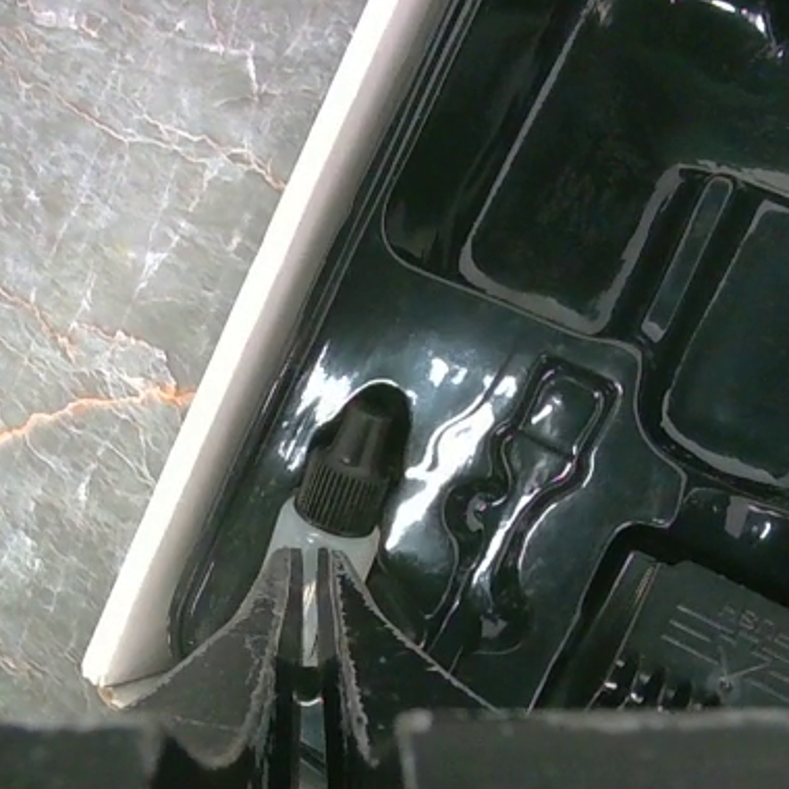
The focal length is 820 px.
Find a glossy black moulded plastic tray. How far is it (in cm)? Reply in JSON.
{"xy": [721, 403], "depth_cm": 14.4}
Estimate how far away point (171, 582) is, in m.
0.17
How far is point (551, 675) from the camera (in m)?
0.14
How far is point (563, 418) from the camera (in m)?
0.15
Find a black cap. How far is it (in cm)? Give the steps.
Pixel: (341, 495)
Edges: (330, 532), (370, 404)
Apparent size = sqrt((370 - 330)^2 + (532 - 404)^2) = 134 px
True size ≈ 2.6 cm
Depth = focal length * true size / apparent size = 820 * 2.6 / 134 = 15.9 cm
